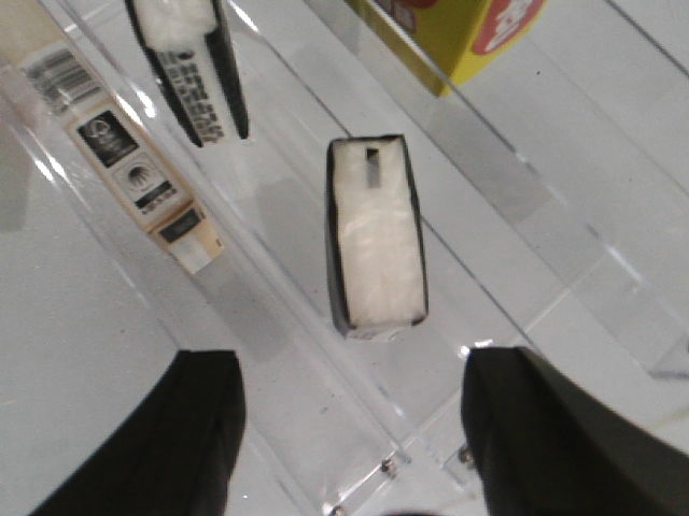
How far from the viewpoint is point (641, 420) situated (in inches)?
11.50

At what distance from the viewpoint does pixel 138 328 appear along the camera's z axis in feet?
0.92

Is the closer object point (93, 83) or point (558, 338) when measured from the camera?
point (93, 83)

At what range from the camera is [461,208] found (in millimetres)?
316

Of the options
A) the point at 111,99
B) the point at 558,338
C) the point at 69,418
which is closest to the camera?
the point at 111,99

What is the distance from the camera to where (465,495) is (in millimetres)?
274

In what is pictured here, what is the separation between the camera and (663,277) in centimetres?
31.5

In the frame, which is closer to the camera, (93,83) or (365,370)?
(93,83)

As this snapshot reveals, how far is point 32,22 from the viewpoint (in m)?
0.22

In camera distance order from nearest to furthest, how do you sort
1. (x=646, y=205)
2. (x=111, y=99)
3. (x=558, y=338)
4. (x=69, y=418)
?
(x=111, y=99), (x=69, y=418), (x=558, y=338), (x=646, y=205)

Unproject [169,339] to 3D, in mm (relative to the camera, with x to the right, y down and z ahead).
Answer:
(-91, 50, 282)

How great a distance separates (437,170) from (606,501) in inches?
10.36

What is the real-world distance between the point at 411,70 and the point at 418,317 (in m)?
0.08

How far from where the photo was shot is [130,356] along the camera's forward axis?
0.912 feet

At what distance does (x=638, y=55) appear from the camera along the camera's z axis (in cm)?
35.3

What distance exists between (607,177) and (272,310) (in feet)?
0.72

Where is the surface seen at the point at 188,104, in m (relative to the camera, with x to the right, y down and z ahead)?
(-0.055, -0.051, 0.193)

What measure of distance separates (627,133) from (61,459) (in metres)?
0.37

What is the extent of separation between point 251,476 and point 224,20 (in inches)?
8.36

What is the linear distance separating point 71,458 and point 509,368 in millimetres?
244

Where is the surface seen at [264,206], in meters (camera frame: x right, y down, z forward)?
(-0.044, -0.022, 0.304)

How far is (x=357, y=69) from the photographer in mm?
331

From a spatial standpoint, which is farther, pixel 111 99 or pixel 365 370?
pixel 365 370
